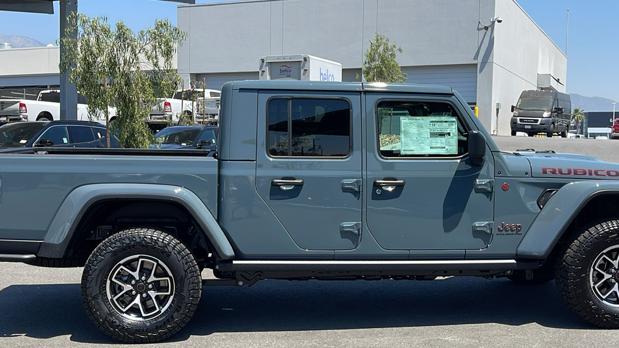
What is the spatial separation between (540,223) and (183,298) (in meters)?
2.83

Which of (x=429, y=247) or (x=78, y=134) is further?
(x=78, y=134)

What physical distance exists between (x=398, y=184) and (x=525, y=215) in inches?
41.7

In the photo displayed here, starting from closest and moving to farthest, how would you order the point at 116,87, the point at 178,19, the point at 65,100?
the point at 116,87, the point at 65,100, the point at 178,19

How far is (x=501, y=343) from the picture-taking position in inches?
216

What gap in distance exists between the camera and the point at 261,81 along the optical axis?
5744 millimetres

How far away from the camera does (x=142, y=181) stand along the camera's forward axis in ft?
17.9

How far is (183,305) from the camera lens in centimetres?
548

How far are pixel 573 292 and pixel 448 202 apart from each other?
4.04ft

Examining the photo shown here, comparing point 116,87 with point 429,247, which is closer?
point 429,247

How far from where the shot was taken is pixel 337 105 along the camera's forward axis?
5.71m

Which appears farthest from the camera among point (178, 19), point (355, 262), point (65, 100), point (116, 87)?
point (178, 19)

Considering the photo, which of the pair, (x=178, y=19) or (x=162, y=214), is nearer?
(x=162, y=214)

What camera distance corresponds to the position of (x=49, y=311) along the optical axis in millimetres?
6429

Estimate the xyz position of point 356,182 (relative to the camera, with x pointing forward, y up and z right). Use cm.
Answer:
(562, -6, 36)

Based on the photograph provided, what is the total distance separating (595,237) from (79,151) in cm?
418

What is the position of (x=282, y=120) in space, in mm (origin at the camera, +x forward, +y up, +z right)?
(5664, 408, -206)

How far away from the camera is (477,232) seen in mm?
5743

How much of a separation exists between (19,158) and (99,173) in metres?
0.61

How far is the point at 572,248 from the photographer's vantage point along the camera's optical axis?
5.76 m

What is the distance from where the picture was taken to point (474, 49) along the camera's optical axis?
41.3 m

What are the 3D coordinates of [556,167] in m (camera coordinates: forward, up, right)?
(5.84, 0.05, 1.97)

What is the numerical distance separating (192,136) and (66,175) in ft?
34.9
